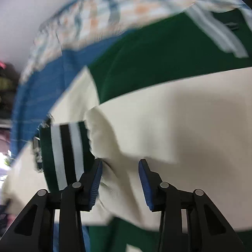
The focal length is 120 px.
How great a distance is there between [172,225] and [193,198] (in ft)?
0.100

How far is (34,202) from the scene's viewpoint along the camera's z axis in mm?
45

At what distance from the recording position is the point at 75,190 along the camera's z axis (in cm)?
6.3

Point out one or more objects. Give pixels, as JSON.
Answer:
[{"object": "green varsity jacket", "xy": [159, 58]}]

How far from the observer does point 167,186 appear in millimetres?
71

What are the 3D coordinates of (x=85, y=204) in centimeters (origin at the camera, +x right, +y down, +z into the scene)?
(-2.3, 4.6, 5.6)

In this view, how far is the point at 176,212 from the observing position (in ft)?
0.158

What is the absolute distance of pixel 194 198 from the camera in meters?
0.058

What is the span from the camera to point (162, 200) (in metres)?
0.063

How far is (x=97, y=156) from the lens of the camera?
0.125m

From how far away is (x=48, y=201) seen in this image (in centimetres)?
5.2

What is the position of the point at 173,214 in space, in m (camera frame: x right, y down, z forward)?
(0.026, 0.047, 0.047)
